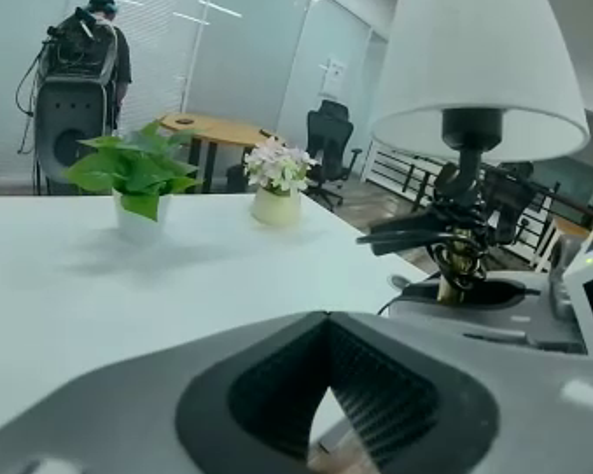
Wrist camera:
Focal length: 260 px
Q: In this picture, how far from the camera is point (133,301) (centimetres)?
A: Approximately 33.8 centimetres
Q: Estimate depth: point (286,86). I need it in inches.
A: Approximately 94.5 inches
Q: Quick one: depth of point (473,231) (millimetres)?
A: Approximately 166 millimetres
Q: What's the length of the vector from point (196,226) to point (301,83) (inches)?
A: Approximately 99.8 inches
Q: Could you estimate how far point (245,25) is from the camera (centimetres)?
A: Approximately 182.9 centimetres
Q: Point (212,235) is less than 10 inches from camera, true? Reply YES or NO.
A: NO
